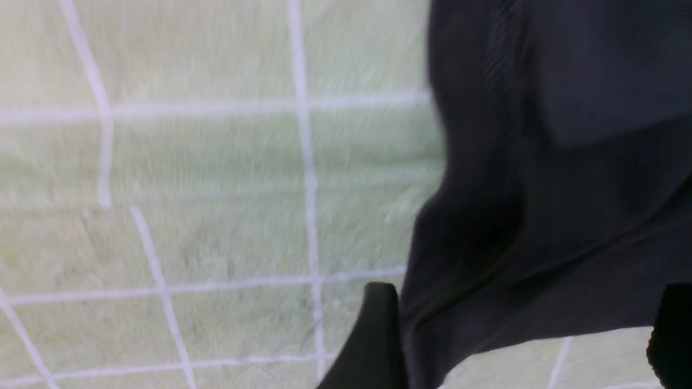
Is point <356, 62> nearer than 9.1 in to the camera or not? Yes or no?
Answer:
Yes.
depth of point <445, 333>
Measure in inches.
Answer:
Approx. 6.8 in.
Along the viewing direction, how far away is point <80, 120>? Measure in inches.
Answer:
Approx. 4.7 in.
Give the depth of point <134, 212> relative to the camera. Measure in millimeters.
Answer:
Approx. 139 mm.
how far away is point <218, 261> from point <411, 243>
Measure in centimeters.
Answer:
Approx. 6.1 cm.
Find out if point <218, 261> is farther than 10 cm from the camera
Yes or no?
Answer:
Yes.
